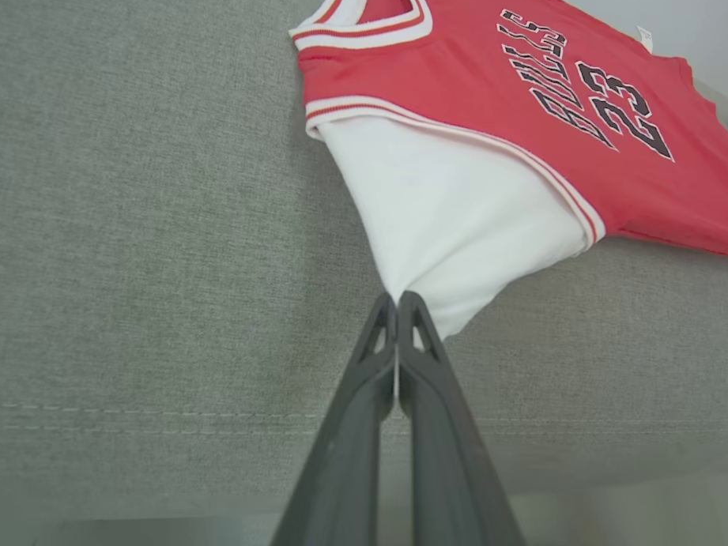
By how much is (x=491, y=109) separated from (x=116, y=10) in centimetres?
18.7

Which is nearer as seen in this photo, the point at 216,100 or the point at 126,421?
the point at 126,421

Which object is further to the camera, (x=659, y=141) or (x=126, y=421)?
(x=659, y=141)

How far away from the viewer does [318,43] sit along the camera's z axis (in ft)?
0.622

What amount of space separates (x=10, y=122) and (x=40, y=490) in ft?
0.435

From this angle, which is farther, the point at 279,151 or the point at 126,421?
the point at 279,151

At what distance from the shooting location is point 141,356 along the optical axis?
0.141 metres

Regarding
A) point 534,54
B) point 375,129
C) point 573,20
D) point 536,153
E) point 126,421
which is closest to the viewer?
point 126,421

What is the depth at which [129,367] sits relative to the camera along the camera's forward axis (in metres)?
0.139

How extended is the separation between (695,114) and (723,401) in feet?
0.873

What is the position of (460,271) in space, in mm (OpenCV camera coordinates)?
(36, -1, 141)

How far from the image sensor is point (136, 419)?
139mm

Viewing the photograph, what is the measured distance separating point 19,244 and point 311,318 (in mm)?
103

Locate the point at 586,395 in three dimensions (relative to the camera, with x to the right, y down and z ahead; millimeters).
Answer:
(114, 63, 190)

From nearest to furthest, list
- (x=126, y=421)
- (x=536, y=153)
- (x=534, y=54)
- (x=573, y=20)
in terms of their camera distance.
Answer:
(x=126, y=421)
(x=536, y=153)
(x=534, y=54)
(x=573, y=20)

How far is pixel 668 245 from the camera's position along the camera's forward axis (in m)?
0.235

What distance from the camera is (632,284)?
0.212 meters

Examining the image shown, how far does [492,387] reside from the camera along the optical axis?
0.176m

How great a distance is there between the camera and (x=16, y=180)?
13.8 cm

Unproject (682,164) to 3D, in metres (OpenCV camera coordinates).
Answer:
(0.245, -0.083, 0.272)

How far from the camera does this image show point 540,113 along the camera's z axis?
0.225 meters

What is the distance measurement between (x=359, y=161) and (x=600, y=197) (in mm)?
140

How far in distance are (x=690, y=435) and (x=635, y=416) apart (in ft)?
0.176
